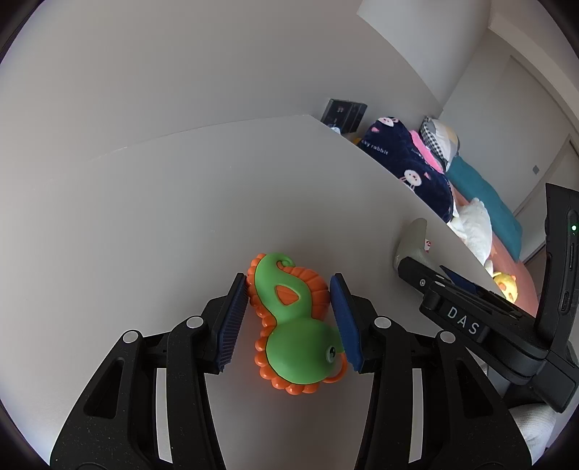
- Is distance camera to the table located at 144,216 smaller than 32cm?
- Yes
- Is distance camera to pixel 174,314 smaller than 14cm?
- Yes
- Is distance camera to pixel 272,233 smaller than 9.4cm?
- No
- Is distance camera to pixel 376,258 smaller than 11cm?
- No
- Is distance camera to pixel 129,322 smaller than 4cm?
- No
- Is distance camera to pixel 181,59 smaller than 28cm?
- Yes
